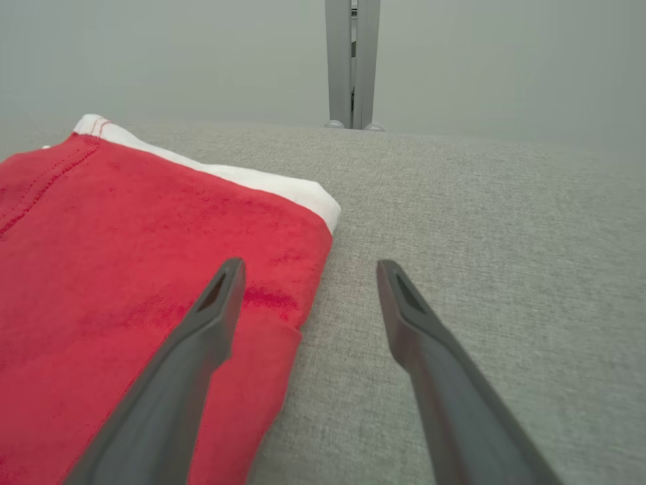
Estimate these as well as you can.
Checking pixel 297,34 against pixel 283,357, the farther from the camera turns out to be pixel 297,34.
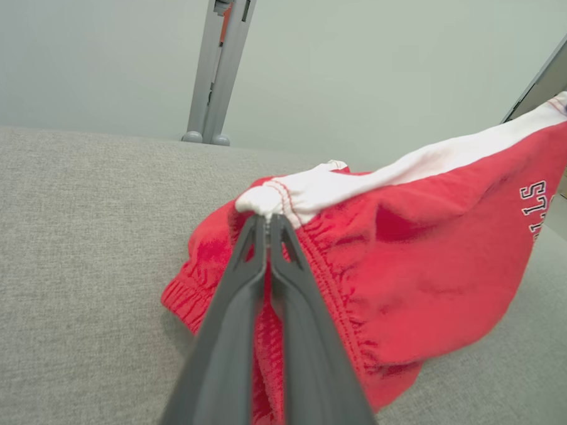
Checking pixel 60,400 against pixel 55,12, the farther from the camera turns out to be pixel 55,12.
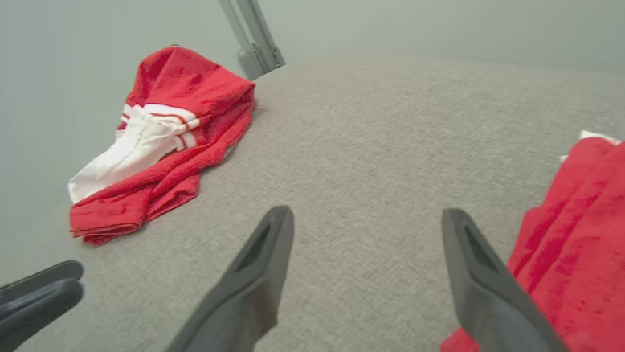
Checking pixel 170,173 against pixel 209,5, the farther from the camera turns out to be pixel 209,5.
